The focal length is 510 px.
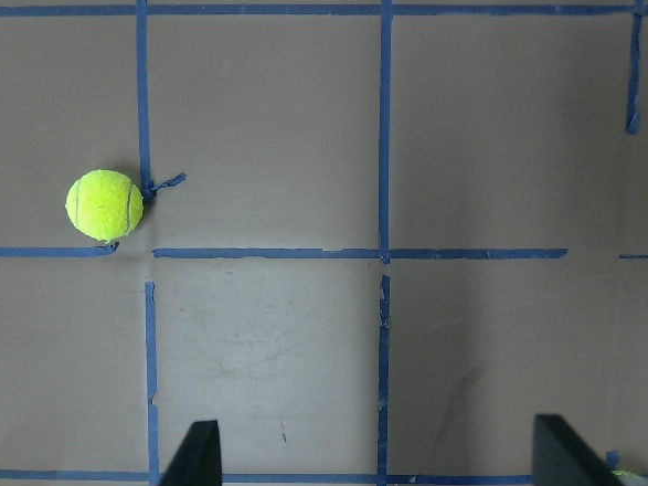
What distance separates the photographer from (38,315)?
0.53 metres

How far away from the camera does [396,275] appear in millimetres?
520

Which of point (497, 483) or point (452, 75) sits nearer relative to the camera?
point (452, 75)

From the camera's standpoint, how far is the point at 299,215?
20.36 inches

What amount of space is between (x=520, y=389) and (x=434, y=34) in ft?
1.21

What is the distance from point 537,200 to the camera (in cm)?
50.9

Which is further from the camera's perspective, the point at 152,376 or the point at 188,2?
the point at 152,376

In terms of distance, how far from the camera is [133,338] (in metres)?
0.53

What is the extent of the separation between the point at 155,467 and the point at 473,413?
0.34 meters

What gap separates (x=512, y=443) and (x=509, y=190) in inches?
10.44

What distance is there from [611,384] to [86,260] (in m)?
0.56

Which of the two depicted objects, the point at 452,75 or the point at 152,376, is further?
the point at 152,376

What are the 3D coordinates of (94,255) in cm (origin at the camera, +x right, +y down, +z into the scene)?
(-23.4, 1.3, 52.6)

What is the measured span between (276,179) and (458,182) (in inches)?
7.20

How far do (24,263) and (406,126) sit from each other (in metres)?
0.41

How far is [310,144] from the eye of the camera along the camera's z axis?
510 millimetres

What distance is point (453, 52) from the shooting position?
1.635 feet

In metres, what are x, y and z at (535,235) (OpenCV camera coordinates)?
(0.214, -0.007, 0.512)

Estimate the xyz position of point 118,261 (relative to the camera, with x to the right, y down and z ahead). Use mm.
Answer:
(-210, 19, 527)

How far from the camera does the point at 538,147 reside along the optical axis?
50.4 centimetres

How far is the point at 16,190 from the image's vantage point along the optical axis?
0.52 meters
